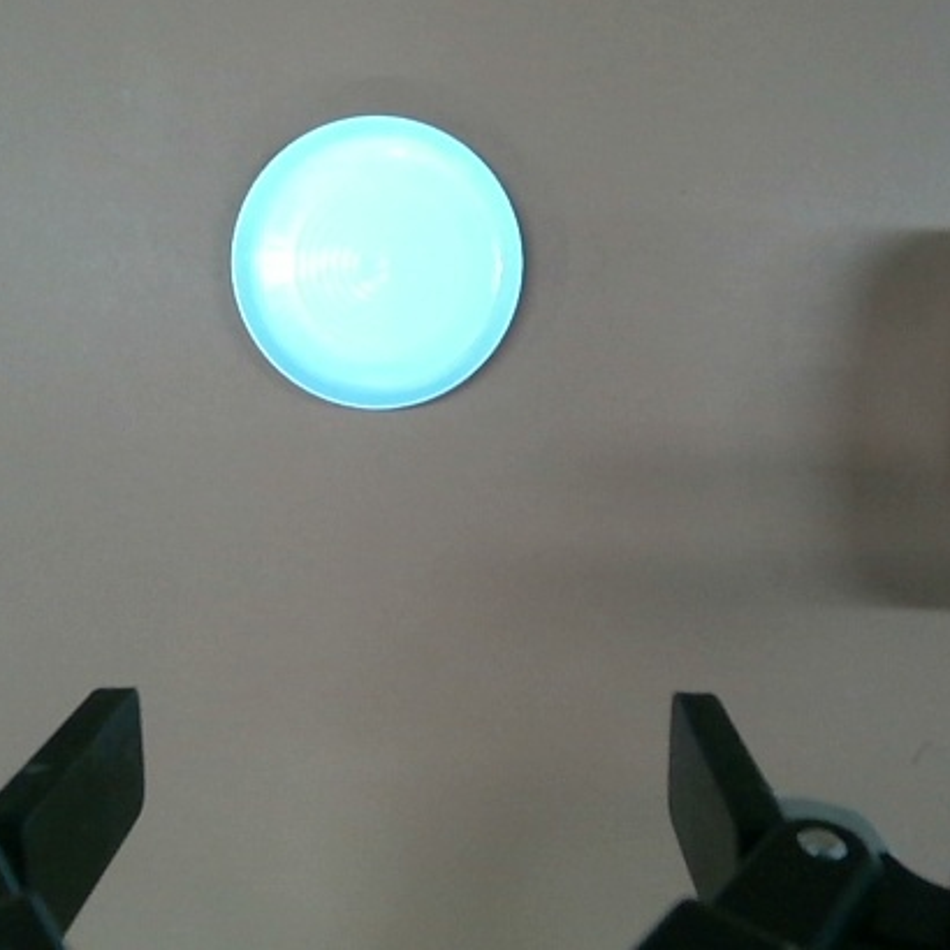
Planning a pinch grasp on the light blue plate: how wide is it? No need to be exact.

185 millimeters

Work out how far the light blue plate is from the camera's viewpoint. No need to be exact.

580 millimeters

